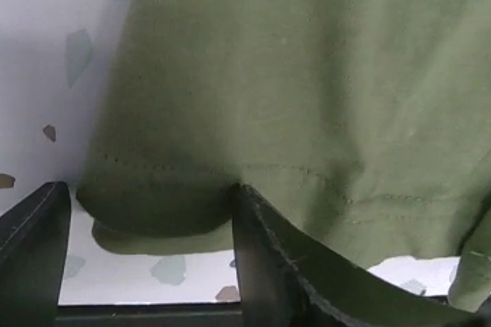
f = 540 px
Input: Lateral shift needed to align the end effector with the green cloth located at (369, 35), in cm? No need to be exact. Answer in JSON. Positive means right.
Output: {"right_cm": 5}
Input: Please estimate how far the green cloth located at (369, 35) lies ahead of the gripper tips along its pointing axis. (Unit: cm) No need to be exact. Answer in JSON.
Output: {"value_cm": 2}
